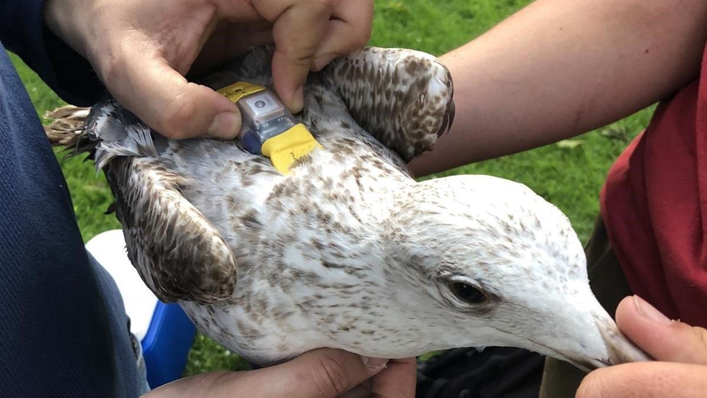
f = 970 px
The z-distance from the camera to the blue cooler at pixel 147,312 is 1.19 metres.
In the real scene, the blue cooler at pixel 147,312 and the white lid at pixel 124,279 are separated by 0.07 metres, point to point.
